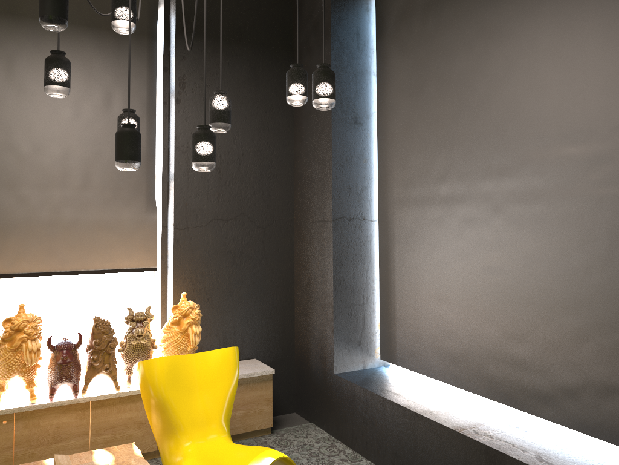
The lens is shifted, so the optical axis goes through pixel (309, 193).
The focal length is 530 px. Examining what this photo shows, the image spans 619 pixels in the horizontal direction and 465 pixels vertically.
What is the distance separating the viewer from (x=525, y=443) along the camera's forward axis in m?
2.88

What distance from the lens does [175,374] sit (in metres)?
3.25

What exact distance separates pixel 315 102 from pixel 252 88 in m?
20.4

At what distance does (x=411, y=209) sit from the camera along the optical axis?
13.5 ft

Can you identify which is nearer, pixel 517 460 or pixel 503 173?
pixel 517 460

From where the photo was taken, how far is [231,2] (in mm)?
4735

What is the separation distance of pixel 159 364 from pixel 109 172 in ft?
6.02

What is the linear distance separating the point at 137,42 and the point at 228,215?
1.66 metres

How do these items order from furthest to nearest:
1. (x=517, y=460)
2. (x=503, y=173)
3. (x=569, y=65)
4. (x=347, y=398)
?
(x=347, y=398) → (x=503, y=173) → (x=569, y=65) → (x=517, y=460)

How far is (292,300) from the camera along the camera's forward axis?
4.86 metres

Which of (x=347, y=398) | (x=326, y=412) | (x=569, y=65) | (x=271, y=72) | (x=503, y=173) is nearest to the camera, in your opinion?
(x=569, y=65)

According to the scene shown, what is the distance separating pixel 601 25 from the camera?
2.80 m

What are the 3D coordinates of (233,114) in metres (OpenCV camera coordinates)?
(-0.67, -0.70, 4.68)

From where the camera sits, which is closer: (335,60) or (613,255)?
(613,255)

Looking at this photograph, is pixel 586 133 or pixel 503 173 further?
pixel 503 173

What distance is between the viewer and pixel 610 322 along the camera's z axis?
272 cm

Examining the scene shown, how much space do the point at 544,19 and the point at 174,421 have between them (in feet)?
10.5

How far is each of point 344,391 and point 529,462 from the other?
5.54 feet

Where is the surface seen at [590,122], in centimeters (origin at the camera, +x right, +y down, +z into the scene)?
(149, -38, 284)

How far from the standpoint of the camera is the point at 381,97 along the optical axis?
4.49 m

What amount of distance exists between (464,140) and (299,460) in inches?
99.7

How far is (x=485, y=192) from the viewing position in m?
3.46

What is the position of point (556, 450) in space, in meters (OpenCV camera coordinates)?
(1.29, 1.34, 2.78)
